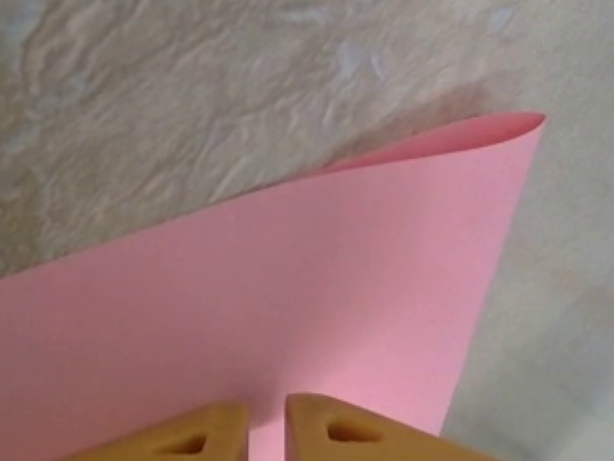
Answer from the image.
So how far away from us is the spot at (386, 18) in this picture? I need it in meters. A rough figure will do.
0.08
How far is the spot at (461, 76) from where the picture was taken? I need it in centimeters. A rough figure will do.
9
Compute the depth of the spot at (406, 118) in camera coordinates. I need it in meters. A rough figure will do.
0.09
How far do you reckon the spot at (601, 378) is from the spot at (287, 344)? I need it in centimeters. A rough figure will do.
16
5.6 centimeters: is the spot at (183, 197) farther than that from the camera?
yep
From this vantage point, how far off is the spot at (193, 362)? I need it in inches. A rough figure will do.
3
